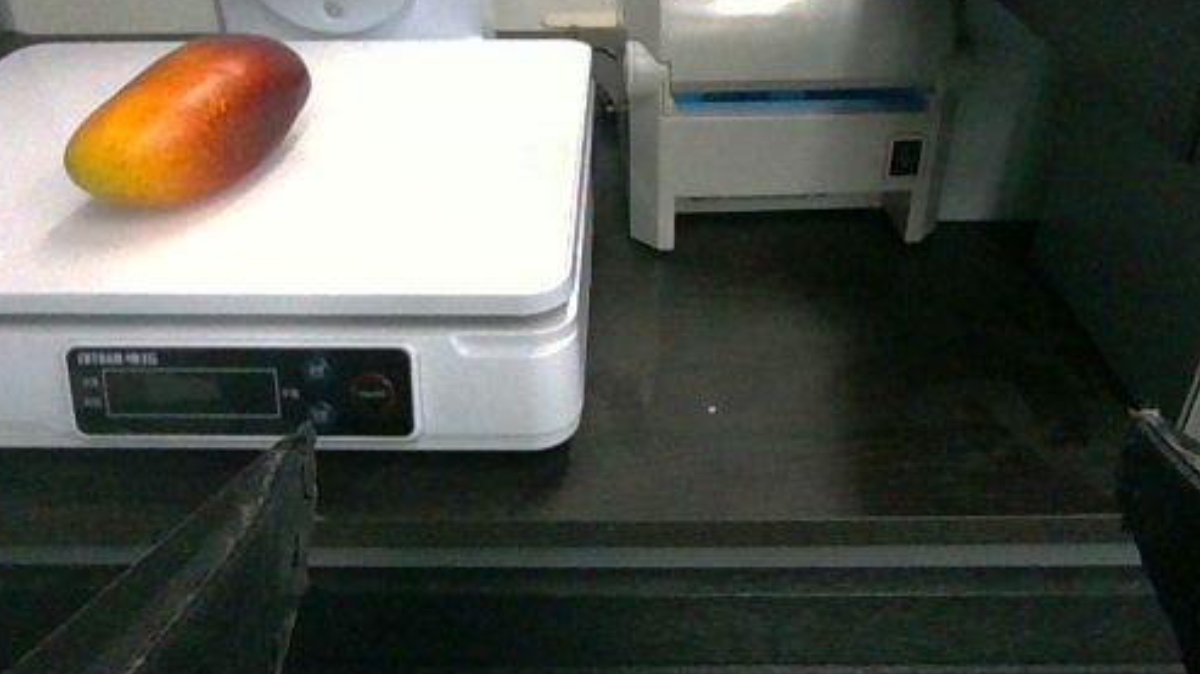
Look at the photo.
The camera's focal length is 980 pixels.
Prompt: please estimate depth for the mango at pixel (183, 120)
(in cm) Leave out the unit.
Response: 39.4

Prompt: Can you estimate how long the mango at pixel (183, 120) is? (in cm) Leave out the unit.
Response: 10.8

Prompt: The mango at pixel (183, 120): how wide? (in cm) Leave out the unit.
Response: 6.1

